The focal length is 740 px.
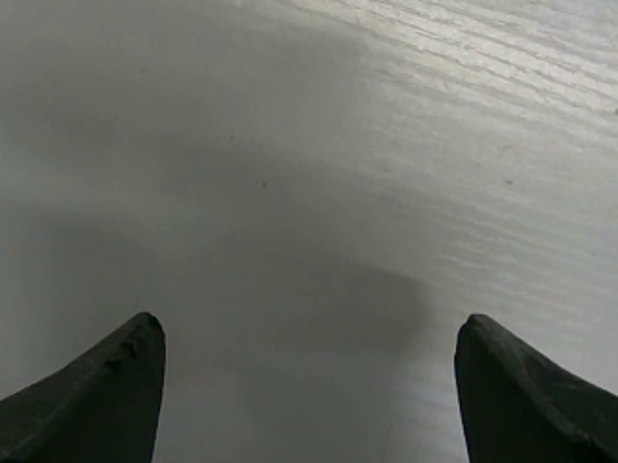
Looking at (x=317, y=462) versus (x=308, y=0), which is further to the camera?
(x=317, y=462)

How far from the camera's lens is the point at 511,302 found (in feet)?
0.554

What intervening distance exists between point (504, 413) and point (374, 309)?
2.38 inches

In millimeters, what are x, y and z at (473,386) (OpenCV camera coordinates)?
(30, 28, 133)

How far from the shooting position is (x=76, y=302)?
16.9 cm

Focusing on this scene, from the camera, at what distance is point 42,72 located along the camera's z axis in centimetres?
15.8

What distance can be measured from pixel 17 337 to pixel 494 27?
127mm

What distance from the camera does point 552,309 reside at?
0.555 ft

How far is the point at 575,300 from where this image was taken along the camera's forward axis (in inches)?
6.65

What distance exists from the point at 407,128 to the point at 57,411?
96 mm

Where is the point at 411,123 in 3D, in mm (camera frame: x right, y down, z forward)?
(22, -24, 160)

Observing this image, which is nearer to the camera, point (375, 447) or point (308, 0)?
point (308, 0)

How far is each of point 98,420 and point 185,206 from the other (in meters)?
0.067

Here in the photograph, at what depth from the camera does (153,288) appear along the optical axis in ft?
0.552

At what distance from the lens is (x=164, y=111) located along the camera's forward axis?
160mm

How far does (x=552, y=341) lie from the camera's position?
0.171m

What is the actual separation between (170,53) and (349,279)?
6.3 centimetres

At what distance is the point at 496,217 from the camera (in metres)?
0.165

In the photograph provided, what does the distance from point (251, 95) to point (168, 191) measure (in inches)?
1.10

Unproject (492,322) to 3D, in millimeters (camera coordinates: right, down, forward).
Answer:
(34, 17, 138)
